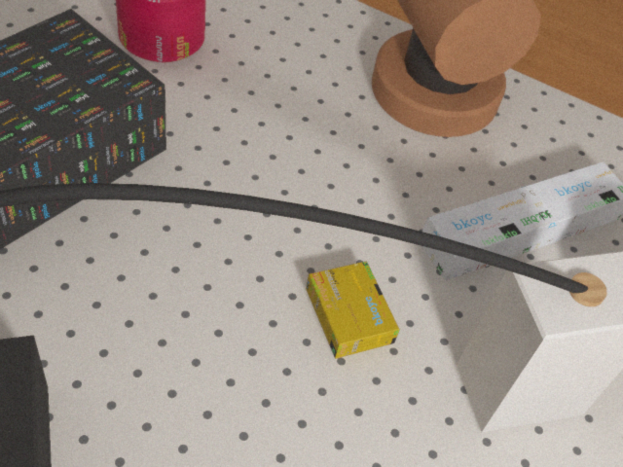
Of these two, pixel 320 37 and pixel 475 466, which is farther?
pixel 320 37

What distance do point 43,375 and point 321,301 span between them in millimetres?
217

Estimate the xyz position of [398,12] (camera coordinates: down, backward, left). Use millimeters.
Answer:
(-594, -2213, -234)

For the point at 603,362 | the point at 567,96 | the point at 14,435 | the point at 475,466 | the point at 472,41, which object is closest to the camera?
the point at 14,435

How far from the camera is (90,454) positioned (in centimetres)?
58.4

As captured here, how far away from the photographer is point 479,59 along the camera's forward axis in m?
0.763

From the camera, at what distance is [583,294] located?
540mm

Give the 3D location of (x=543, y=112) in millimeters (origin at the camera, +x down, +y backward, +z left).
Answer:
(-128, -870, -245)

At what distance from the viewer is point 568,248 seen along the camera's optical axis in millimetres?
757

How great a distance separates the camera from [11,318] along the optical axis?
0.642 m

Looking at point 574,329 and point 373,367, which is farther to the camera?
point 373,367

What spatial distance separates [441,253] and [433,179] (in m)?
0.107

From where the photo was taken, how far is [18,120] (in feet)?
2.165

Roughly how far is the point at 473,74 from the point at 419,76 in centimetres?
5.9

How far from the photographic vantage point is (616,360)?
0.576 metres

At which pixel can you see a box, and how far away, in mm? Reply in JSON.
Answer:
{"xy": [528, 217], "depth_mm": 726}

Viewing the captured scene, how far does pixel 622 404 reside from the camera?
663 mm

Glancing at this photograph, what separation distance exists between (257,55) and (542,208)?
0.338m
